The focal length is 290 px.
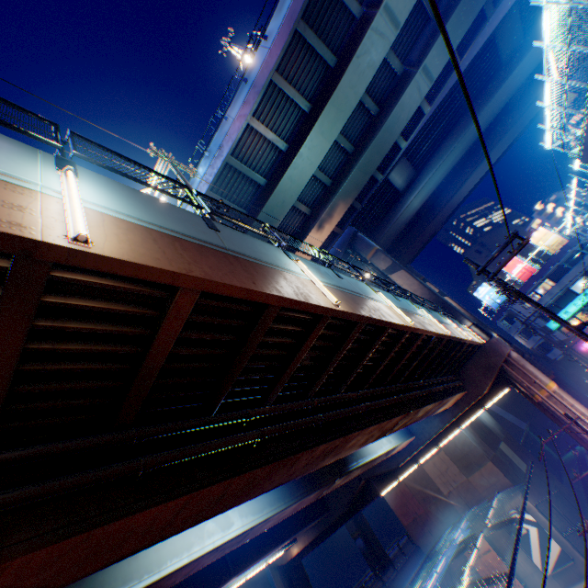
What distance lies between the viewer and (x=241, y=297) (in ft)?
16.1

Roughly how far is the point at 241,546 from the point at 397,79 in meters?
34.9

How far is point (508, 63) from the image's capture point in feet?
90.1

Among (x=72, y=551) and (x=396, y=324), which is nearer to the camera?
(x=72, y=551)

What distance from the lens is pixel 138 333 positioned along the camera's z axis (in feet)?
14.7

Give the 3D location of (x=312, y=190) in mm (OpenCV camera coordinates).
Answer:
(1543, -8465, 24078)

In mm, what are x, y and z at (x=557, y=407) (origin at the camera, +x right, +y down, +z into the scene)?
(16941, 7303, 18922)

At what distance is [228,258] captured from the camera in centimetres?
541

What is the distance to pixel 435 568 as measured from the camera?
2080cm

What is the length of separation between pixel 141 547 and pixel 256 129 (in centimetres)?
1986

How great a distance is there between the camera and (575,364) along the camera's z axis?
41906 millimetres

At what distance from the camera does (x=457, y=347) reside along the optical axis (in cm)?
1884

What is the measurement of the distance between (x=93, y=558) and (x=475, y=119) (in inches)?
333

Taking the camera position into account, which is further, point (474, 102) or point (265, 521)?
point (474, 102)

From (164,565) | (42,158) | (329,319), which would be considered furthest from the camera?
(164,565)

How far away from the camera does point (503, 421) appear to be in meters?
67.2

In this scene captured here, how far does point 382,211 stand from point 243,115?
19.7 m

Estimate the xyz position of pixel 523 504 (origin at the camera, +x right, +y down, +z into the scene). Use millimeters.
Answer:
(16459, 15139, 21109)

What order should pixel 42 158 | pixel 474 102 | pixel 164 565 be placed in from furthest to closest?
pixel 474 102, pixel 164 565, pixel 42 158

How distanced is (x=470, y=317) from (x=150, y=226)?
126 feet

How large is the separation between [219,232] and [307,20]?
57.7 feet

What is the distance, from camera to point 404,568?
27641mm

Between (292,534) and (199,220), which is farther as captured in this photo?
(292,534)
